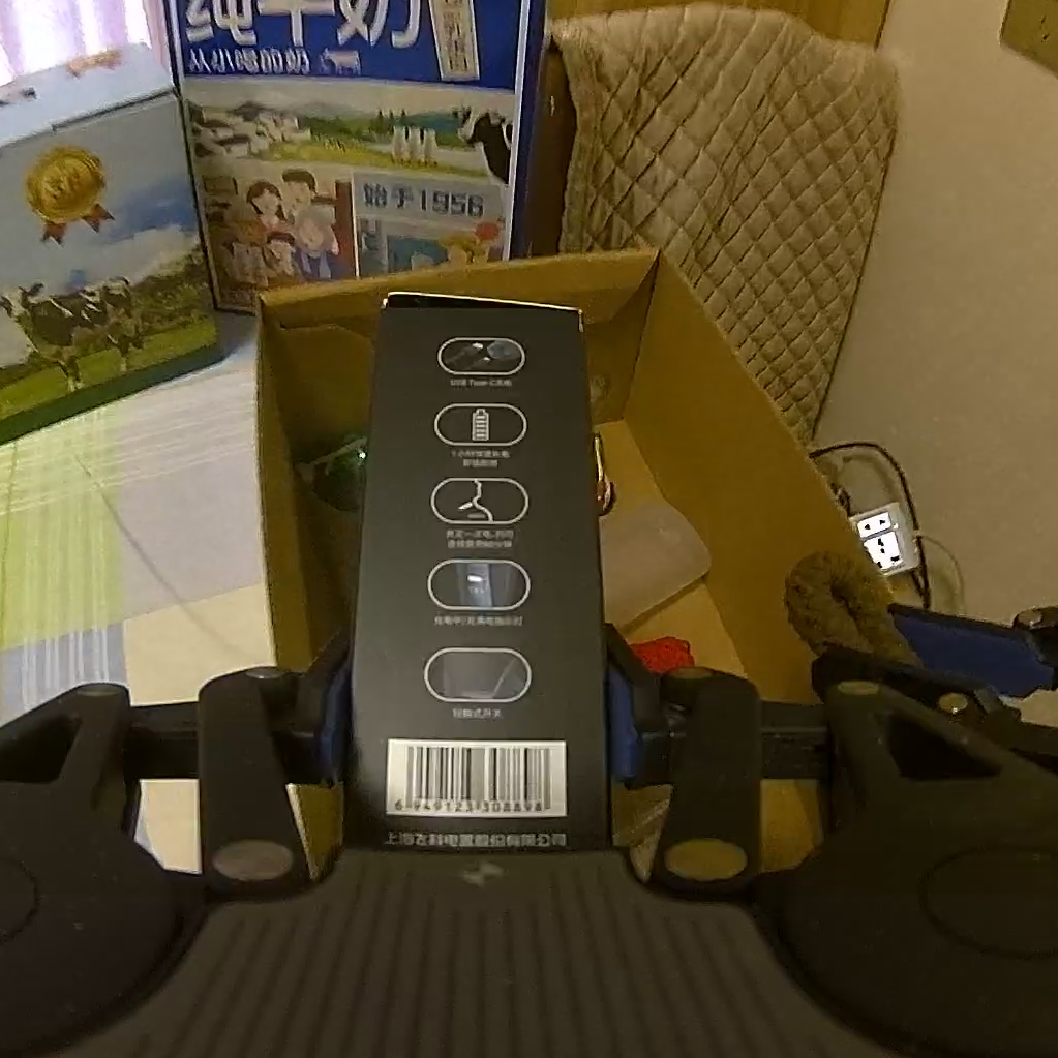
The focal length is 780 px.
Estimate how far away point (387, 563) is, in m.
0.128
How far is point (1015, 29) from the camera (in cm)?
50.0
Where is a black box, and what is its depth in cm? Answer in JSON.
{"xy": [478, 613], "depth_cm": 12.5}
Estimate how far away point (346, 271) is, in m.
0.506
